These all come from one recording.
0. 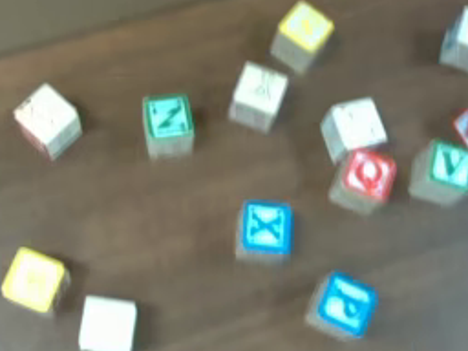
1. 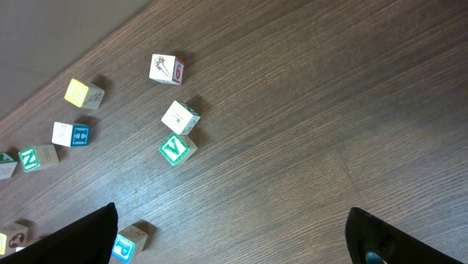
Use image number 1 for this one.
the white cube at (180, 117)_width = 3.7 centimetres
